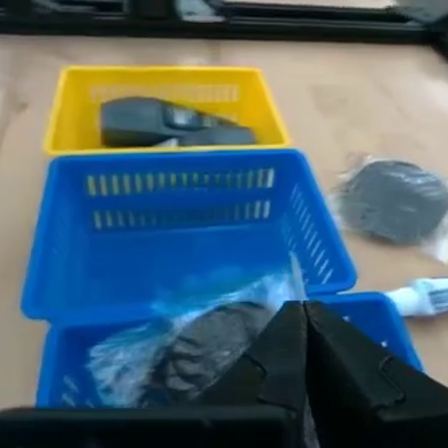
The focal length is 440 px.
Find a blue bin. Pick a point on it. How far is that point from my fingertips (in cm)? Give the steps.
Where the fingertips would meet: pixel (299, 317), depth ~ 10.9 cm
Blue bin: pixel (153, 219), depth ~ 28.5 cm
Forward = object depth - fingertip depth = 28.5 - 10.9 = 17.6 cm
Right of the fingertips ~ -7.9 cm
Down from the fingertips ~ -3.4 cm
Straight-line distance = sqrt(forward**2 + right**2 + down**2) = sqrt(17.6**2 + (-7.9)**2 + (-3.4)**2) = 19.6 cm
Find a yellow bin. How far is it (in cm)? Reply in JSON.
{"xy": [224, 91], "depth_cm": 34.9}
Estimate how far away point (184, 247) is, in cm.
28.5
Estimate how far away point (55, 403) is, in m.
0.161
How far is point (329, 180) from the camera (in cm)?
35.3
